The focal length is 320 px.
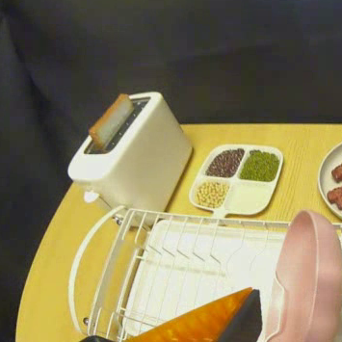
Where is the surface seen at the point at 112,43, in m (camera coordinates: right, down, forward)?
(-0.174, -0.327, 0.705)

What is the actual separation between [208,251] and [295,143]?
299 millimetres

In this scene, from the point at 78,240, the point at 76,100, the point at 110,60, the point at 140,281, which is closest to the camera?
the point at 140,281

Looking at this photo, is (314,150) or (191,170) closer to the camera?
(314,150)

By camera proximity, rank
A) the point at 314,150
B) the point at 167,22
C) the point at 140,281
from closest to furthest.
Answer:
the point at 140,281 < the point at 314,150 < the point at 167,22

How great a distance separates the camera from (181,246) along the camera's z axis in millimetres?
513

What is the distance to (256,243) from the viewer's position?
45.1 centimetres

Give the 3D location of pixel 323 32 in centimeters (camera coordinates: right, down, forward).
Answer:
(23.9, -28.4, 45.7)

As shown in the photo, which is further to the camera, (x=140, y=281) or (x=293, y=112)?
(x=293, y=112)

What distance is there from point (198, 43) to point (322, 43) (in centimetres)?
25.0

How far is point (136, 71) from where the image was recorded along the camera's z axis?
2.431 ft

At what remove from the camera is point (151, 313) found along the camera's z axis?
449 mm

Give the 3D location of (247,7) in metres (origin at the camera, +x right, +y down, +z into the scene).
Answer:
(0.103, -0.337, 0.496)

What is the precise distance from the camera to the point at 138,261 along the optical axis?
0.536 m

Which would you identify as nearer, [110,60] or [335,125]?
[335,125]

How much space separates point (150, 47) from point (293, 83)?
33.3 cm

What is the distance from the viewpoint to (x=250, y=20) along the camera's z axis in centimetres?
51.4

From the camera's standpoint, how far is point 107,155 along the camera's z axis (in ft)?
1.669

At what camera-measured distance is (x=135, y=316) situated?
45.8 centimetres

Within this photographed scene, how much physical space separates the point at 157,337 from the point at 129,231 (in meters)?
0.501

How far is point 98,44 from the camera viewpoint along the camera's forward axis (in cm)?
72.6

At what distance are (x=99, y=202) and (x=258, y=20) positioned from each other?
1.477ft

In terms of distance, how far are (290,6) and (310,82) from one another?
182 mm
